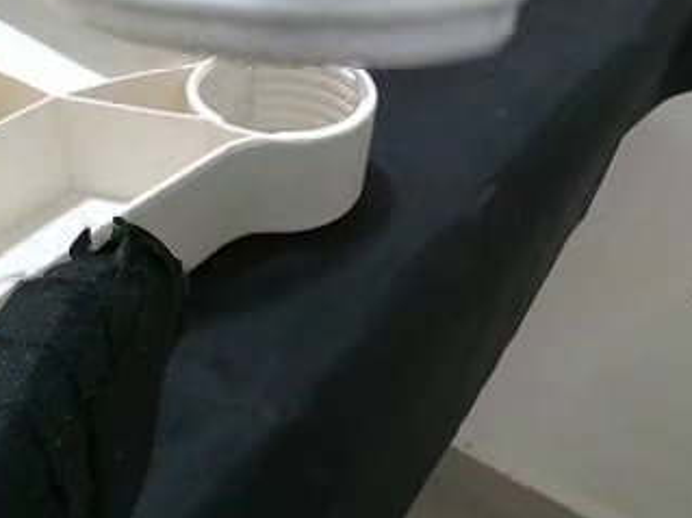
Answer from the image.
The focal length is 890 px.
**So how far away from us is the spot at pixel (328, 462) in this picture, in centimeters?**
Roughly 22.2 centimeters.

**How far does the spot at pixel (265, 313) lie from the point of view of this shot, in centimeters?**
Looks like 22.2 centimeters.

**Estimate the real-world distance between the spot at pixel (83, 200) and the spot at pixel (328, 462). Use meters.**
I get 0.096 meters.

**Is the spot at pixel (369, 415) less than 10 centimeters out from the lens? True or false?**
false

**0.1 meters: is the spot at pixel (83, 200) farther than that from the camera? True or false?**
true

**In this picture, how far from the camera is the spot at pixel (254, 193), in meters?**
Around 0.234 meters.

